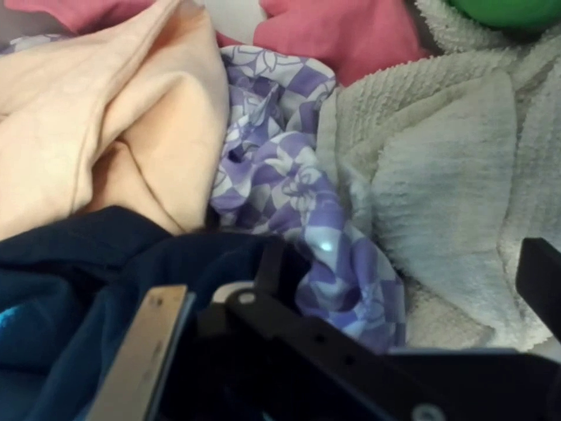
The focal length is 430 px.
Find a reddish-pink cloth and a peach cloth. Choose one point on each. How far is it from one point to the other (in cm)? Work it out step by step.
Reddish-pink cloth: pixel (355, 34), depth: about 21.2 cm
Peach cloth: pixel (90, 116), depth: about 16.2 cm
Offset in the image plane: about 11.5 cm
Depth offset = 21.2 - 16.2 = 5.0 cm
Total distance = sqrt(offset in the image plane^2 + depth offset^2) = sqrt(11.5^2 + 5.0^2) = 12.5 cm
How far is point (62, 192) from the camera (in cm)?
16.4
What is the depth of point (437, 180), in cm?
17.8
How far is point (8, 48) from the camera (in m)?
0.204
